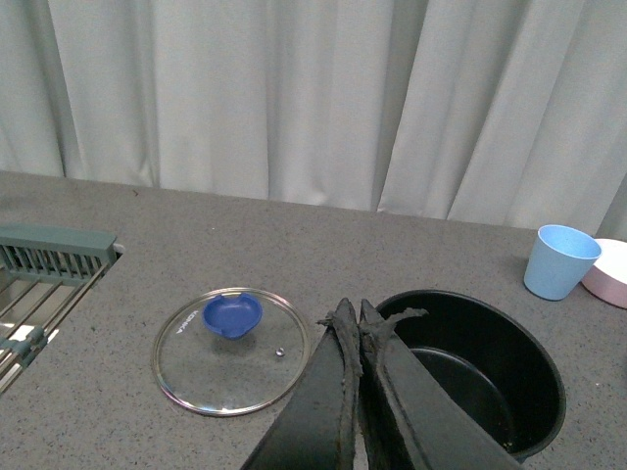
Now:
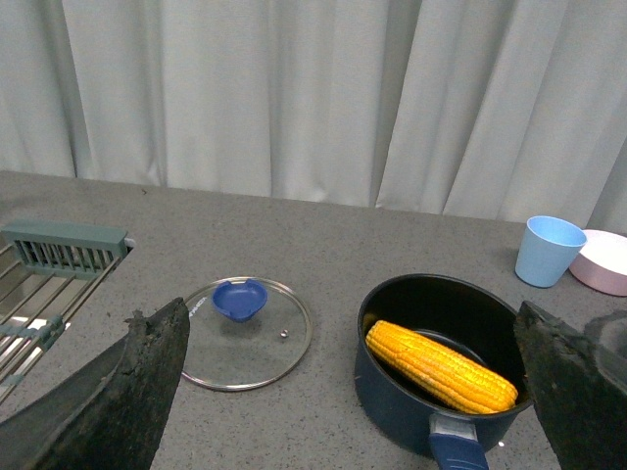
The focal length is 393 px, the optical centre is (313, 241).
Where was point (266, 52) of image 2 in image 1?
[264, 48]
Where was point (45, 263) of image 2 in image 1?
[30, 269]
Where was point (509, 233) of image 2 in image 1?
[517, 240]
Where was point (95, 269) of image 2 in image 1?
[83, 275]
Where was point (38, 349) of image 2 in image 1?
[17, 365]
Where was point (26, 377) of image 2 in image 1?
[2, 398]
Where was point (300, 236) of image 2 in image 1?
[298, 242]
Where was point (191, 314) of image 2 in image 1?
[181, 330]
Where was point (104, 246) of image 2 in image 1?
[91, 252]
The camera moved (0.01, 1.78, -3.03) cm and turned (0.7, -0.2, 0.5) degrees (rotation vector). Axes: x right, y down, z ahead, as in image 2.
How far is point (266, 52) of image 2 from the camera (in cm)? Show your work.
Match in image 1: (264, 48)
Lens distortion: small
Without the rotation = (264, 48) rotated by (-0.7, 0.2, -0.5) degrees = (264, 54)
Disparity in x = 264 - 266 = -2 px, too small to triangulate
Depth by eye ≈ 60.5 cm
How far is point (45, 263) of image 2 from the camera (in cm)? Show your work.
Match in image 1: (30, 269)
Lens distortion: small
Without the rotation = (30, 269) rotated by (-0.7, 0.2, -0.5) degrees = (32, 276)
Disparity in x = 32 - 45 = -13 px
Pixels from centre = 32 - 313 = -281 px
Depth = (focal length × move right - pixels from centre × move ahead) / disparity = (393 × 0.01 - (-281) × (-3.03)) / (-13) = (3.93 - 851.43) / (-13) = -847.5 / (-13) = 65.2 cm
